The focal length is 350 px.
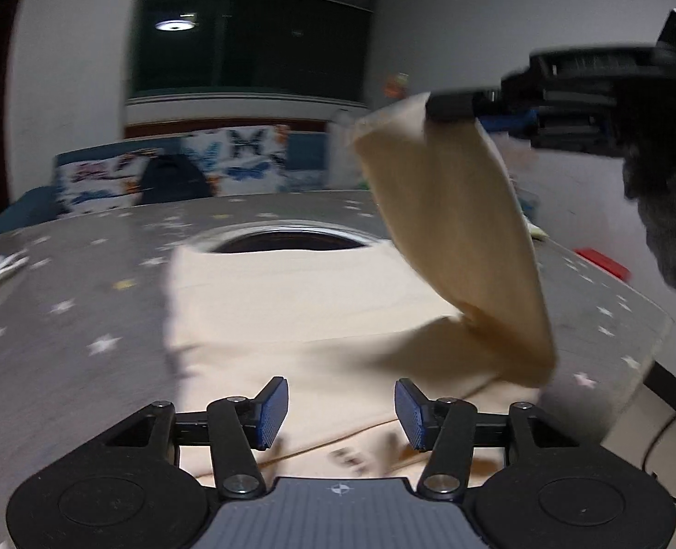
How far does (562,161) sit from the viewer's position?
153.6cm

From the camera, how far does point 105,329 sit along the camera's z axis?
0.843ft

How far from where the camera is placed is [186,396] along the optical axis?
20.3cm

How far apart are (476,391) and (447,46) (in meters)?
2.62

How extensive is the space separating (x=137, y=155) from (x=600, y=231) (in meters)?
2.45

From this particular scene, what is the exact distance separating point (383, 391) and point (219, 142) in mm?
1842

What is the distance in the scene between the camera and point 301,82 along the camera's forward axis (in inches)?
103.98

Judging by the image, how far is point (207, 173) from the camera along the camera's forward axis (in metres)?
1.73

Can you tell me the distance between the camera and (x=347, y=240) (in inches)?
20.17

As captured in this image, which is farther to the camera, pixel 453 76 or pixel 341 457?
pixel 453 76

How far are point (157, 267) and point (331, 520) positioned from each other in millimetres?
392

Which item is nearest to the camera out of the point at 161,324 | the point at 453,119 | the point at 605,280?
the point at 453,119

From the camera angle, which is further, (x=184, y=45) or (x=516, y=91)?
(x=184, y=45)

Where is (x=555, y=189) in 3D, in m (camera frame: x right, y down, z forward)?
(1.205, -0.501, 1.604)

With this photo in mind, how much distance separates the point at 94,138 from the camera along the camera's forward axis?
1.51m

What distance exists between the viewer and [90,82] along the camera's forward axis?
1343mm

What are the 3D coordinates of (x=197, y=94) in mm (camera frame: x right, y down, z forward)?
(-1024, -1340, 2131)

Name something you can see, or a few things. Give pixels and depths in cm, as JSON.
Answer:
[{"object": "counter", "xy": [63, 346], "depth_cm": 22.5}]
